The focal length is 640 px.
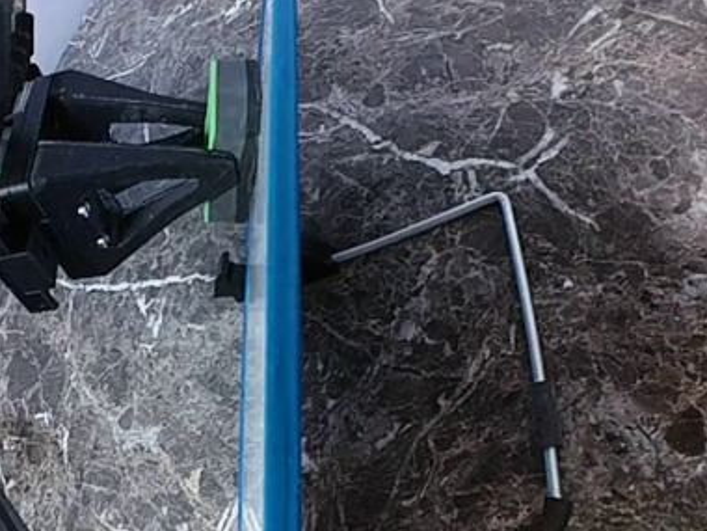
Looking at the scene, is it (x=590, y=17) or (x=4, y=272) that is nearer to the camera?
(x=4, y=272)

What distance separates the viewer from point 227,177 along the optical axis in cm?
25.5

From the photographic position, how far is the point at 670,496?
200 mm

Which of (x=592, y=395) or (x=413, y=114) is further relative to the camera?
(x=413, y=114)

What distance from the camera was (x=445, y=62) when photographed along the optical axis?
1.126ft

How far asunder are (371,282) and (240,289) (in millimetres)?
94

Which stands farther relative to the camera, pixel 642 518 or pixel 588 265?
pixel 588 265

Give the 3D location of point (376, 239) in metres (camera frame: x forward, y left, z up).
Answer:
(0.327, -0.012, 0.013)

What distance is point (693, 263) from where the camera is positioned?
0.226 meters

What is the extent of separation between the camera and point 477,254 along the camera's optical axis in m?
0.287

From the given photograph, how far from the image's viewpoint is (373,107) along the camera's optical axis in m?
0.364

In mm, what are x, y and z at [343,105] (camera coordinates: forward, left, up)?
(381, 5, 97)

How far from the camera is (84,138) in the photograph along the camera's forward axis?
26.0cm

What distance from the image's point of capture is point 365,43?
1.282 feet

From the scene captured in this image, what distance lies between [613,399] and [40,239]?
0.769 feet

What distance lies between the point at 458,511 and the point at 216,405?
0.531 ft

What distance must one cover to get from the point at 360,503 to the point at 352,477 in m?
0.013

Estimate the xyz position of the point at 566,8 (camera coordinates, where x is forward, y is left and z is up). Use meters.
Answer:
(0.305, -0.114, 0.133)

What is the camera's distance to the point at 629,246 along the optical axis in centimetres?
24.5

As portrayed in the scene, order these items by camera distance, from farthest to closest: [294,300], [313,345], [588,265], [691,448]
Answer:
1. [313,345]
2. [588,265]
3. [691,448]
4. [294,300]

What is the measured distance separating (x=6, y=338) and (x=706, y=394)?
23.06 inches

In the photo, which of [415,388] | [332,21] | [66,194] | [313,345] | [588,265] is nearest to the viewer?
[66,194]

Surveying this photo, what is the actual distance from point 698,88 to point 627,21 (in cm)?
5.5
